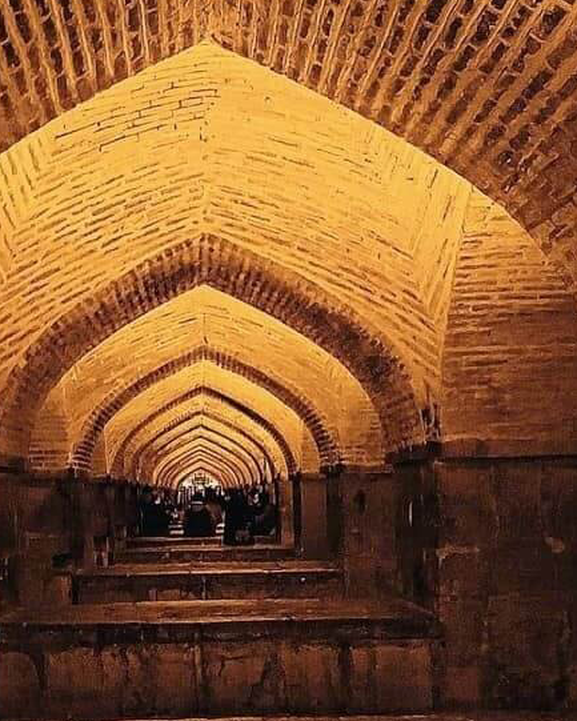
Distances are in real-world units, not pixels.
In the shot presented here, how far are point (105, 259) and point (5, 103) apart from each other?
341 cm

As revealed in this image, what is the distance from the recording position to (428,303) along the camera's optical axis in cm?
724

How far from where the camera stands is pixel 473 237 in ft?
21.8

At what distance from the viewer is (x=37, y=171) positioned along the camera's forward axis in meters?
6.74

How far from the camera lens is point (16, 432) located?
799 cm

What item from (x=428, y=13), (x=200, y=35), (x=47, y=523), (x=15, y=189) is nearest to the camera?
(x=428, y=13)

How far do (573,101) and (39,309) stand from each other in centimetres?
446

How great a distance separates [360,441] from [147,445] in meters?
9.40

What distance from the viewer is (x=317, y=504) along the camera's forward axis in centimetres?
1509

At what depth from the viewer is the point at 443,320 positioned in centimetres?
713

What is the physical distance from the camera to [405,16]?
3980 millimetres

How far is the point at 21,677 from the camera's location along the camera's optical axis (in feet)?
24.1

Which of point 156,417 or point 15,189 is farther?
point 156,417

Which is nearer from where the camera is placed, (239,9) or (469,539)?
(239,9)

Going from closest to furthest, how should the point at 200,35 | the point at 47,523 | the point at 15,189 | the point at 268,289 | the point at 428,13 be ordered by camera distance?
the point at 428,13, the point at 200,35, the point at 15,189, the point at 268,289, the point at 47,523

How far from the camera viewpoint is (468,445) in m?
7.35

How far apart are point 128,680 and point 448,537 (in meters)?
2.19

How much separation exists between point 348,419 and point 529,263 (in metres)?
5.42

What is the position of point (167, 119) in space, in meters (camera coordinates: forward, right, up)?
(6.49, -0.67, 1.32)

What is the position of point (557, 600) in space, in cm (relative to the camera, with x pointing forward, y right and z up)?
(738, 167, -150)

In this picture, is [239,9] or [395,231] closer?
[239,9]

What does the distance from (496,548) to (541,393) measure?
3.31ft

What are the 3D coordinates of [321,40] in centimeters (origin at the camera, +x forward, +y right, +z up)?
(436, 12, 116)
